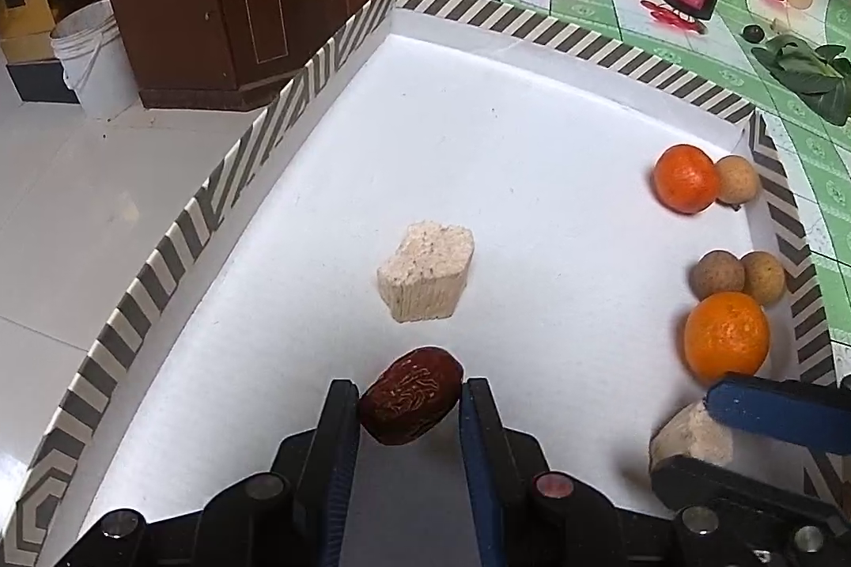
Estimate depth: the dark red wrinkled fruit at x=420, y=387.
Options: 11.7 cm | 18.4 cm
11.7 cm
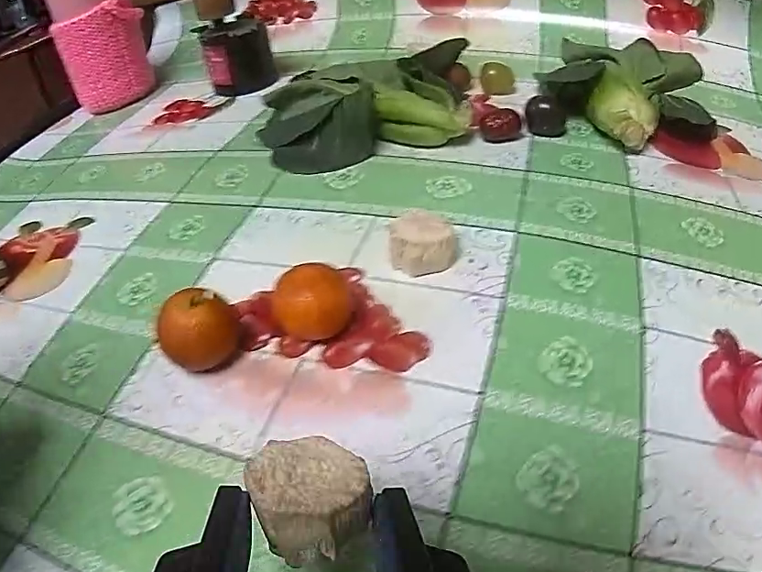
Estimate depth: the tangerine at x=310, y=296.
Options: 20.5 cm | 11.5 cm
20.5 cm
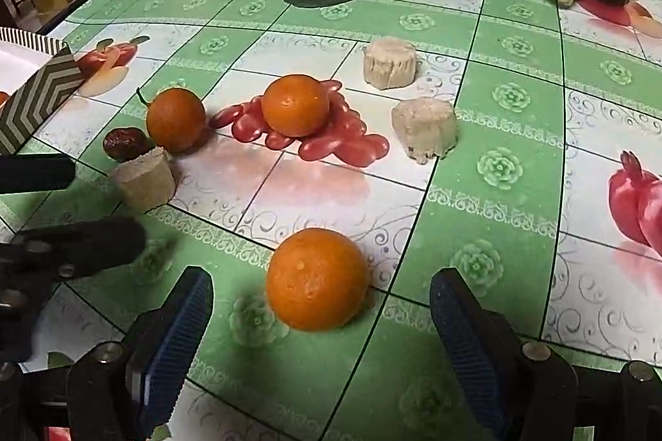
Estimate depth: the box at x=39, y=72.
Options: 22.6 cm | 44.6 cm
22.6 cm
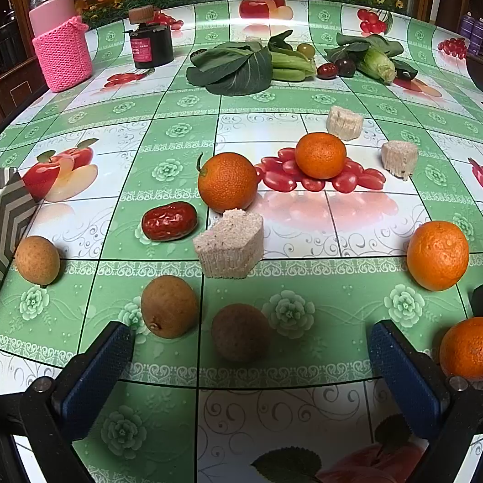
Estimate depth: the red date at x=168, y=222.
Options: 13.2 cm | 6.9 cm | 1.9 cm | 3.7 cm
13.2 cm
